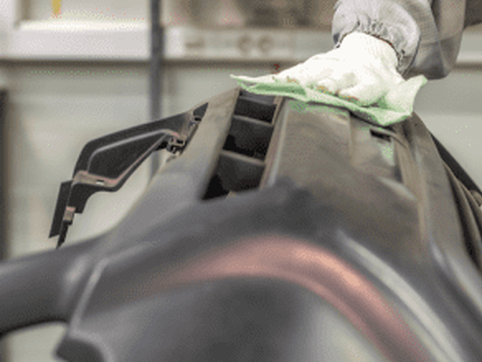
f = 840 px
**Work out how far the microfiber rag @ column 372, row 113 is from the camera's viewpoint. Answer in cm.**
97.8 centimetres

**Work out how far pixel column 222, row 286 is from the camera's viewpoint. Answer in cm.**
66.4 centimetres

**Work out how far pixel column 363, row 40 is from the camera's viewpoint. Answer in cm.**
122.9 centimetres

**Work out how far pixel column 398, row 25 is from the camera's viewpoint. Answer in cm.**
126.9 centimetres

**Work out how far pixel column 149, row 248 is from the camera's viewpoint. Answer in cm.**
68.1 centimetres

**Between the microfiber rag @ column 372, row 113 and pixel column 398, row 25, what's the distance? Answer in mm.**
338 millimetres

